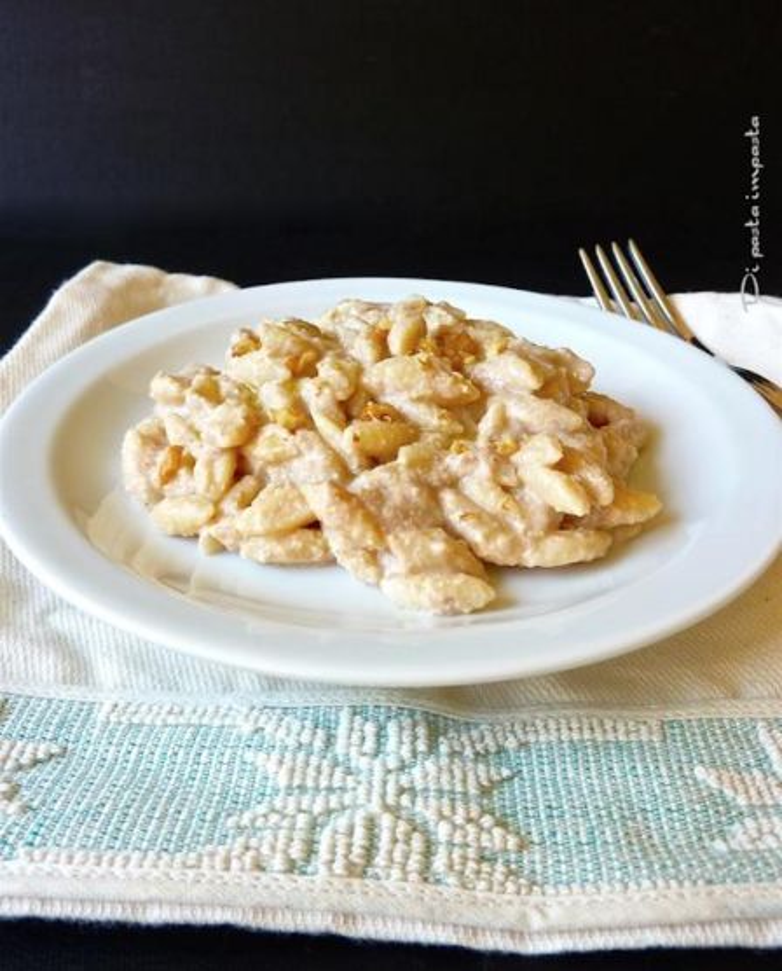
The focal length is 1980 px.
Prompt: Along the viewing direction, how far away is the malloreddus pasta at pixel (390,454)? Give it in cm.
Response: 60.7 cm

Prompt: Depth of the spot at (192,552) from the viewer? Give it in cm.
Response: 60.6 cm

Prompt: Need depth of the spot at (707,573) from the camera. Give it in cm.
Response: 56.5 cm

Prompt: Range to the spot at (222,723)? Give it in cm.
Response: 56.4 cm

Prompt: From the camera, how far is the spot at (564,557)? Give it in cm.
Response: 58.3 cm

